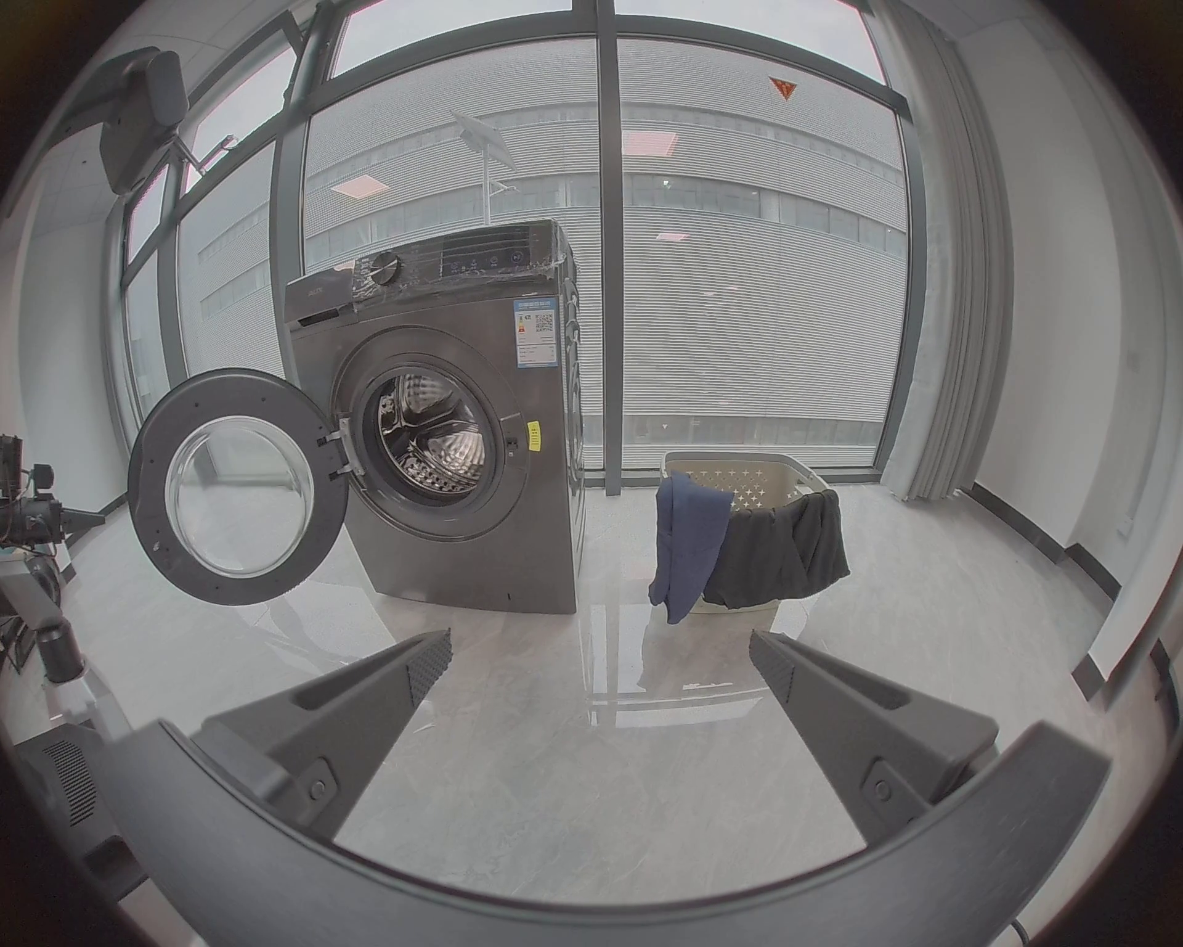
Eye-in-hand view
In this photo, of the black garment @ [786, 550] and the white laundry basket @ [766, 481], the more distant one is the white laundry basket.
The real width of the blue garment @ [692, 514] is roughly 120 mm.
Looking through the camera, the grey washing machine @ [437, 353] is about 509 mm away.
